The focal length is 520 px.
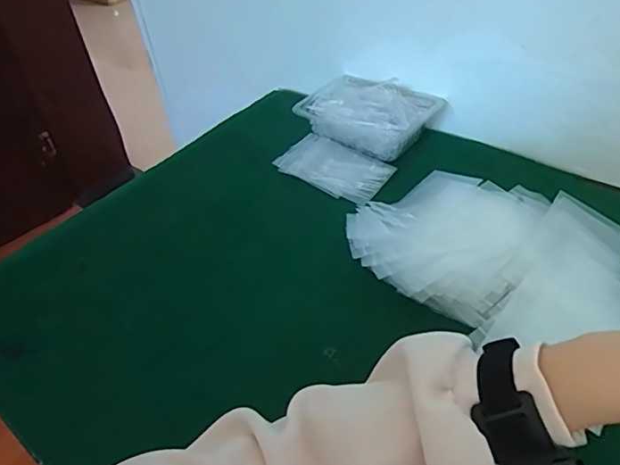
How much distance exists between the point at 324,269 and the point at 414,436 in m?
0.466

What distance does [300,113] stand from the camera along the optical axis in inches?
28.86

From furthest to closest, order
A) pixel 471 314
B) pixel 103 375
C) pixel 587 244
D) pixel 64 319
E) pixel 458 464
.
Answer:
1. pixel 103 375
2. pixel 64 319
3. pixel 587 244
4. pixel 471 314
5. pixel 458 464

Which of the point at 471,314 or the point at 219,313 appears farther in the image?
the point at 219,313

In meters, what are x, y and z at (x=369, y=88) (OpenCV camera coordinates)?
(0.083, -0.201, 0.732)

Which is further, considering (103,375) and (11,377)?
(103,375)

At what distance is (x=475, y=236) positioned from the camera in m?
0.530

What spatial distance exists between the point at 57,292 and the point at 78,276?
0.095 ft

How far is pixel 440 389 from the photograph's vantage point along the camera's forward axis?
0.301 metres

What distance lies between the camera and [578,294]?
0.490 m

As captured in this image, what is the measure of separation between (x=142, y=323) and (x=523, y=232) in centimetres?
47.3

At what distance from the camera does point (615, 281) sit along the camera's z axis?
504 millimetres

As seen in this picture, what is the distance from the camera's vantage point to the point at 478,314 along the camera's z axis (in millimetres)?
481

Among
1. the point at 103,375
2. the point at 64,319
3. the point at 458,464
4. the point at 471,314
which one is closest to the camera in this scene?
the point at 458,464

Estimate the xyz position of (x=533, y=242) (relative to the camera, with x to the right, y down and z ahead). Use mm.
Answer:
(221, 10, 526)

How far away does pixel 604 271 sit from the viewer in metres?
0.513

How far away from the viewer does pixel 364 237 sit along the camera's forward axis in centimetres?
55.6

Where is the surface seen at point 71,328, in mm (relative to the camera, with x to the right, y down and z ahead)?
(-288, 116, 627)

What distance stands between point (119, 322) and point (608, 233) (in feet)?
1.885

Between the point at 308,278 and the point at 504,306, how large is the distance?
1.088 feet

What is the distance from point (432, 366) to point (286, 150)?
0.469 metres

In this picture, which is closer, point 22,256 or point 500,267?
point 500,267

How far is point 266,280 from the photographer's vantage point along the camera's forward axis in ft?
2.417
